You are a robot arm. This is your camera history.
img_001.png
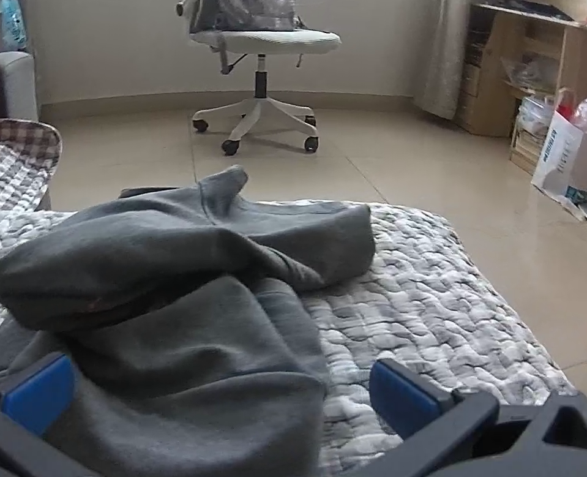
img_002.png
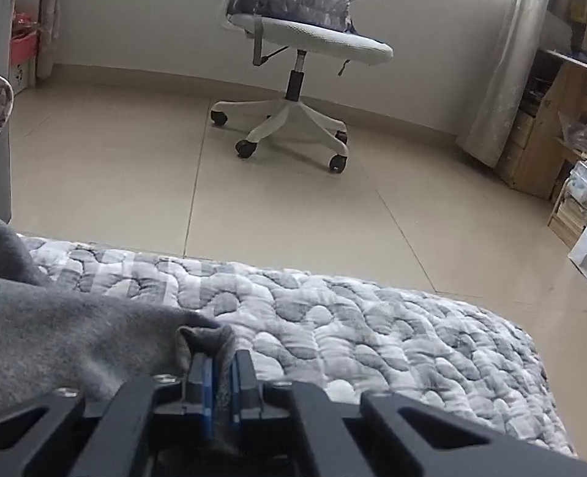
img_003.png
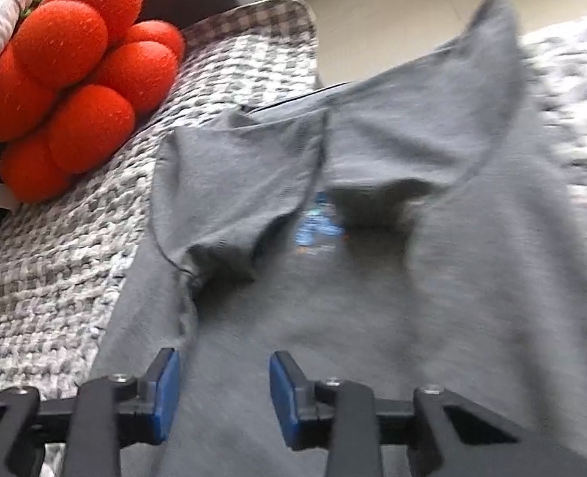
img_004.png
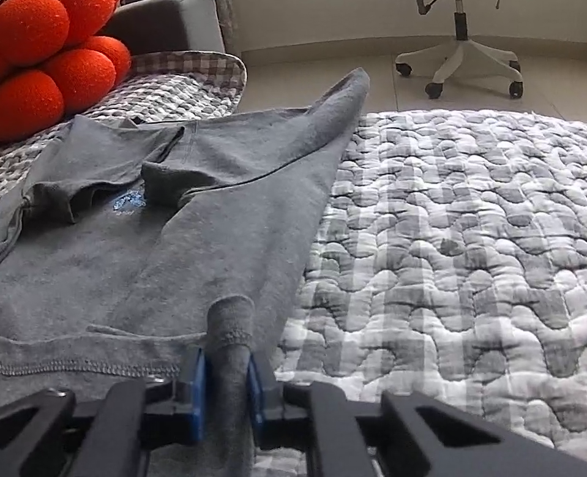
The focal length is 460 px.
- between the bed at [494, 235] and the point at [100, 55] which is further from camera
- Of the bed at [494, 235] and the point at [100, 55], the one farther from the camera is the point at [100, 55].
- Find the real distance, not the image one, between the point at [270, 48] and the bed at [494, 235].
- A string stretched from the point at [270, 48] to the bed at [494, 235] would measure 2.23 metres.
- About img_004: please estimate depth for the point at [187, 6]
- Seen from the camera, the point at [187, 6] lies at a depth of 0.77 metres.
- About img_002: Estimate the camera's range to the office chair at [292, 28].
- The office chair at [292, 28] sits 1.30 metres from the camera.
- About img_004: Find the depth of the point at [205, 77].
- The point at [205, 77] sits 0.79 metres from the camera.
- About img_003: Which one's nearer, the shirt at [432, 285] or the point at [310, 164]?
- Between the shirt at [432, 285] and the point at [310, 164], the one closer to the camera is the shirt at [432, 285].
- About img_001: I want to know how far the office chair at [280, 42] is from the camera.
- The range from the camera to the office chair at [280, 42] is 1.52 metres.
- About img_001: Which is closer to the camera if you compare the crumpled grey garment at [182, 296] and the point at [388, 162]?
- Between the crumpled grey garment at [182, 296] and the point at [388, 162], the lens is nearest to the crumpled grey garment at [182, 296].
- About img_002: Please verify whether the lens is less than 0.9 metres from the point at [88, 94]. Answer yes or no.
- no
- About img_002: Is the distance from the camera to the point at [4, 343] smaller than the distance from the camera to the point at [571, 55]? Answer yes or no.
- yes
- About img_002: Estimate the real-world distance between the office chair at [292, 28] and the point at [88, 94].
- The distance separating the office chair at [292, 28] and the point at [88, 94] is roughly 0.98 metres.
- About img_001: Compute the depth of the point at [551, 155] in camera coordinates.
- The point at [551, 155] is at a depth of 1.63 metres.
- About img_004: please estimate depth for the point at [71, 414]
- Relative to the camera, the point at [71, 414] sits at a depth of 0.08 metres.
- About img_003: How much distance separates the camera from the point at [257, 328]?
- The depth at the point at [257, 328] is 0.24 metres.
